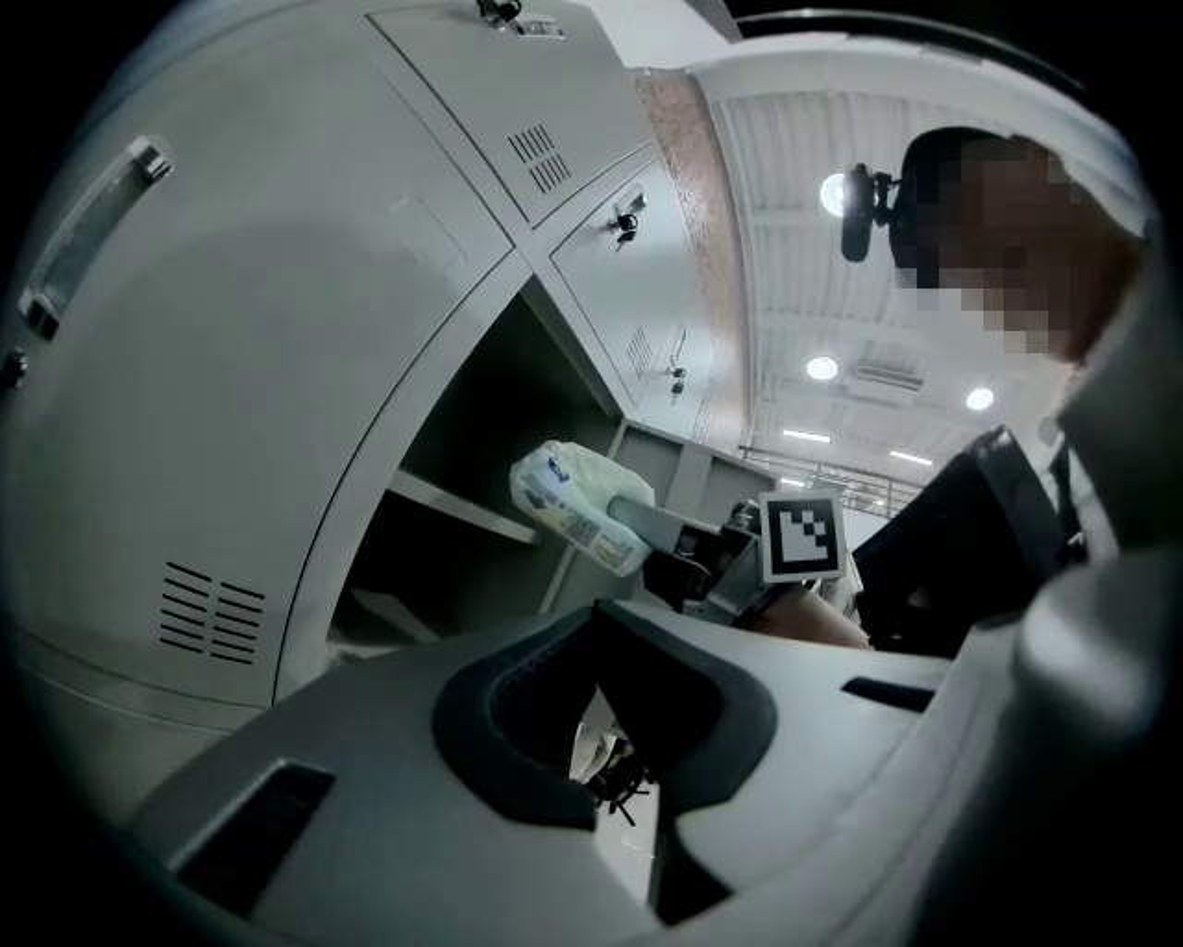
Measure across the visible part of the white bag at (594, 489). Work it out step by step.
True size ≈ 8.3 cm
Edges: (564, 535), (613, 463)
Apparent size = √((613 - 564)² + (535 - 463)²) = 87 px
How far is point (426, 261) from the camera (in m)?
0.148
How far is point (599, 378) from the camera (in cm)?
35.1
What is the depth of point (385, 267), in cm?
12.9
